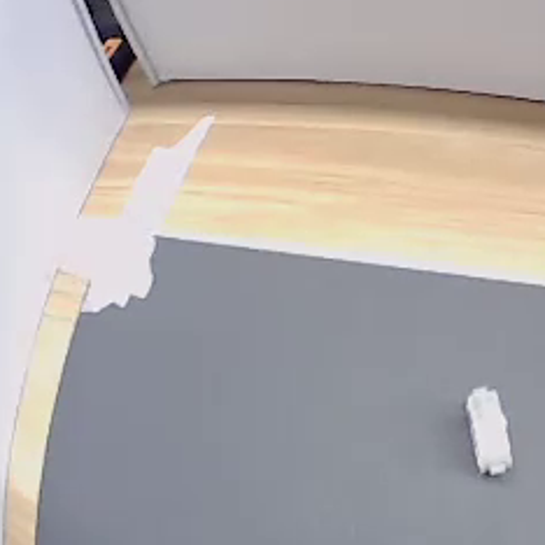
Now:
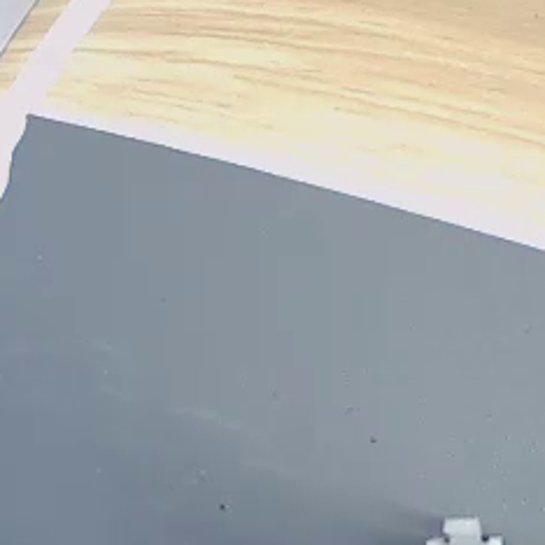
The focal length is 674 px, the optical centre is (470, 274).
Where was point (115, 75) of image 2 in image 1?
[223, 211]
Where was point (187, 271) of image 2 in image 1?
[316, 315]
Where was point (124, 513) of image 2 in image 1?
[296, 448]
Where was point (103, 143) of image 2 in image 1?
[232, 253]
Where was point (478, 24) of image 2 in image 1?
[444, 171]
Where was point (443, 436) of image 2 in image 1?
[465, 367]
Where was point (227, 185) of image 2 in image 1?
[328, 270]
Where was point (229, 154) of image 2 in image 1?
[325, 254]
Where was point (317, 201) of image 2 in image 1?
[382, 272]
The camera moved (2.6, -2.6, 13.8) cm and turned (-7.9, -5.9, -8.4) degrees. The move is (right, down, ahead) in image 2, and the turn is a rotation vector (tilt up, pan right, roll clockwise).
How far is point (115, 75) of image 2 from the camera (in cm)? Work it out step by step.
In image 1: (223, 211)
Lens distortion: too large to triangulate
Depth: about 15.2 cm
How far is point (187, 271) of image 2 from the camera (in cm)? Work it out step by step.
In image 1: (316, 315)
Lens distortion: too large to triangulate
Depth: about 12.7 cm
